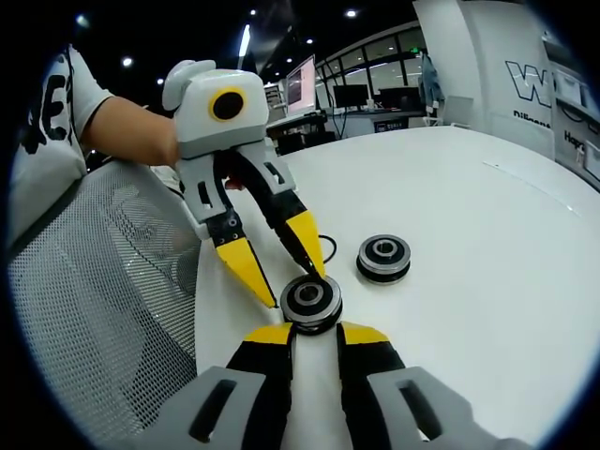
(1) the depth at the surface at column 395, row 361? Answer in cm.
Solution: 6.2 centimeters
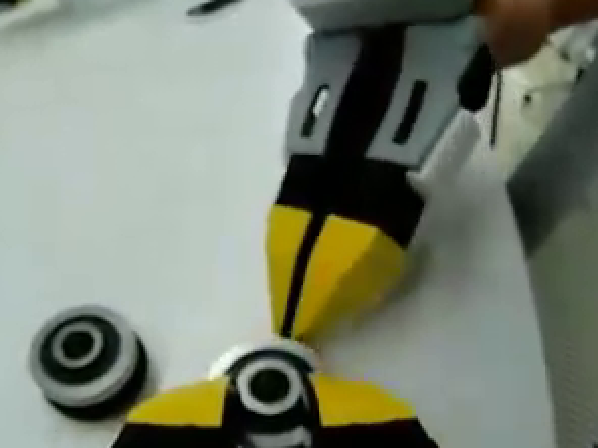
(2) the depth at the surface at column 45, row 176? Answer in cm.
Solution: 24.4 centimeters
